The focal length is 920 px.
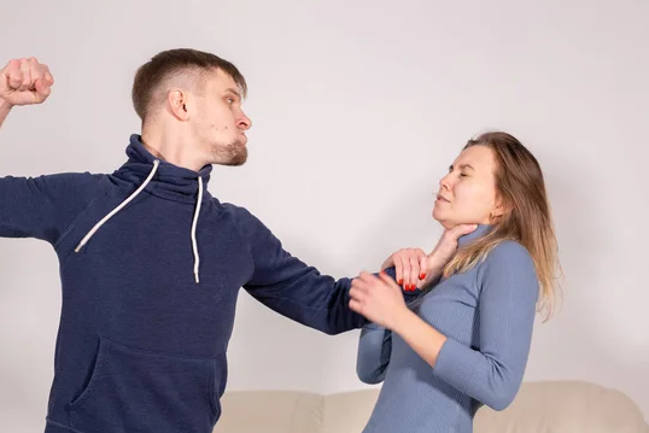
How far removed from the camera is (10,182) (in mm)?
1826

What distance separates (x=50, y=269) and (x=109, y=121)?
0.55 m

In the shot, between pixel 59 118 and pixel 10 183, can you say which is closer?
pixel 10 183

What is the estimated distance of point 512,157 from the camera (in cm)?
207

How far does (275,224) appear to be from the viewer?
10.6 ft

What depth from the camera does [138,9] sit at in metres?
3.29

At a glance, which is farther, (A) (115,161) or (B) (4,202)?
(A) (115,161)

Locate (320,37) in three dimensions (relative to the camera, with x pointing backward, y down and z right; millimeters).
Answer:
(-3333, -645, -15)

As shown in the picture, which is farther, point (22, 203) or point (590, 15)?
point (590, 15)

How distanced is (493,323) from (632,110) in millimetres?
1799

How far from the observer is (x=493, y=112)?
3.31 metres

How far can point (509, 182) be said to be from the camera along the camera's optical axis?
205cm

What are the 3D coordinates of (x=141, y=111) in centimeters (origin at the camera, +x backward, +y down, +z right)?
(-217, -25, -43)

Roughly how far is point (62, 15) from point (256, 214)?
3.24ft

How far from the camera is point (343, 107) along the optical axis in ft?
10.9

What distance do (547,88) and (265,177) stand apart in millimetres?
1061

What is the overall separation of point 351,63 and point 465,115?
45cm

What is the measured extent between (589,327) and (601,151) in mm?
624

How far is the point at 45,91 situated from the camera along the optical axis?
1.82 meters

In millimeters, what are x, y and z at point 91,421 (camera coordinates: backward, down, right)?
(-1838, 407, -464)

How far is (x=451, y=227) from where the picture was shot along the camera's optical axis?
213 centimetres
